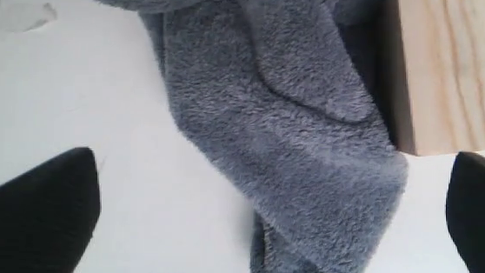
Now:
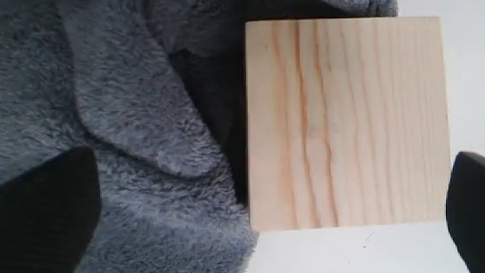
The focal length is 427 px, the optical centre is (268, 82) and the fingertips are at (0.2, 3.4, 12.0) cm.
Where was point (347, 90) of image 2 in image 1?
out of view
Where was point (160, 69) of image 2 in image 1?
[330, 28]
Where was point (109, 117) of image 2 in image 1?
[290, 73]
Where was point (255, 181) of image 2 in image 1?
[417, 116]
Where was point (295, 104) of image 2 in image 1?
[446, 48]
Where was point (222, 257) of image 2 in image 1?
[379, 194]
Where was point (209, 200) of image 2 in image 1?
[370, 139]
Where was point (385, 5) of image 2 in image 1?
out of view
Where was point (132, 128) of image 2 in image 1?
[309, 80]
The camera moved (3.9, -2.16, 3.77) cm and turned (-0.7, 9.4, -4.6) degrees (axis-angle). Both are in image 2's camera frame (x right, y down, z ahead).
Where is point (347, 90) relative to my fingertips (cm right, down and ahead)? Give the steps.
In image 1: out of view, so can't triangulate
Depth ≈ 15.4 cm
Right of the camera = (x − centre x) × depth / focal length = (347 − 268) × 15.4 / 427 = 2.8 cm
Down from the camera = (y − centre y) × depth / focal length = (90 − 82) × 15.4 / 427 = 0.3 cm
From the fingertips = (right, down, depth) − fingertips = (2.8, 0.3, 15.4) − (0.2, 3.4, 12.0) = (2.6, -3.1, 3.4) cm
Would the fingertips close on that exact spot? no
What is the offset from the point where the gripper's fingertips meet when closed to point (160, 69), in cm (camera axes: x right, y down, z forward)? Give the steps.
In image 1: (330, 28)
Lens distortion: small
Corrected for the turn = (330, 28) rotated by (0.7, -9.4, 4.6) degrees = (264, 26)
Parallax in x = 264 − 160 = 104 px
Pixels from centre = 264 − 268 = -4 px
Depth = (focal length × move right − pixels from centre × move ahead) / parallax = (427 × 3.9 − (-4) × 3.77) / 104 = (1665.3 − (-15.08)) / 104 = 1680.38 / 104 = 16.2 cm
Right of the camera = (x − centre x) × depth / focal length = (160 − 268) × 16.2 / 427 = -4.1 cm
Down from the camera = (y − centre y) × depth / focal length = (69 − 82) × 16.2 / 427 = -0.5 cm
From the fingertips = (right, down, depth) − fingertips = (-4.1, -0.5, 16.2) − (0.2, 3.4, 12.0) = (-4.3, -3.9, 4.2) cm
Would the fingertips close on that exact spot? no
